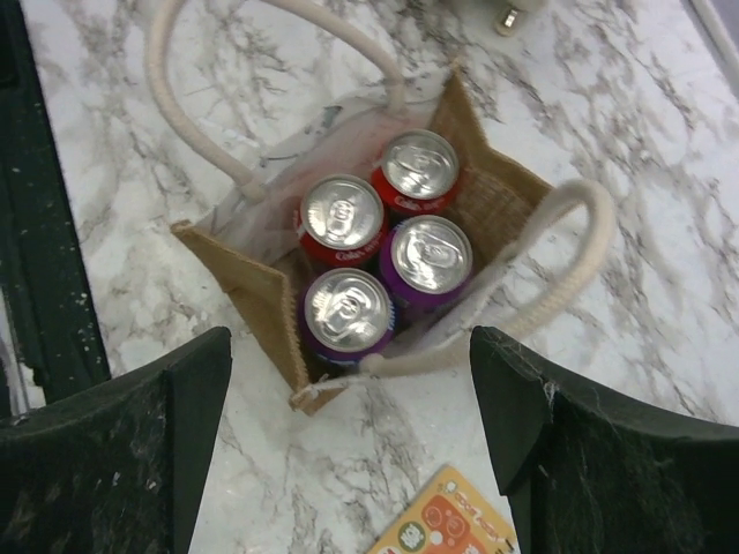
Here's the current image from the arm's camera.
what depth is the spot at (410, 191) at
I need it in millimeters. around 315 mm
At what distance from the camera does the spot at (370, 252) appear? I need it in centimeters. around 31.1 cm
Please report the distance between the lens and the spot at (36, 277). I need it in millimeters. around 384 mm
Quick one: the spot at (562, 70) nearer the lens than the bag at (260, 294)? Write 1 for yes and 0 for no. 0
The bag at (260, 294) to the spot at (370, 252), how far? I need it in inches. around 3.1 in
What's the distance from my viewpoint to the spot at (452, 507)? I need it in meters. around 0.366 m
